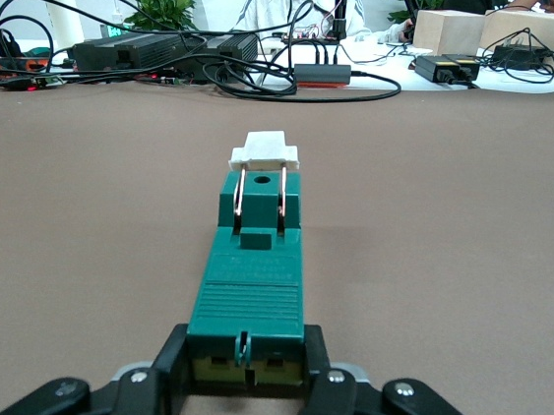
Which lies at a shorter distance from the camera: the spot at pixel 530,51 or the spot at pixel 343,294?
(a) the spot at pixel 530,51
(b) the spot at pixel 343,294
b

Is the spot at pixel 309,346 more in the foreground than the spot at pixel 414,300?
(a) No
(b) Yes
b

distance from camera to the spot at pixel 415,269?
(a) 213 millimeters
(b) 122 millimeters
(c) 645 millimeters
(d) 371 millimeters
a

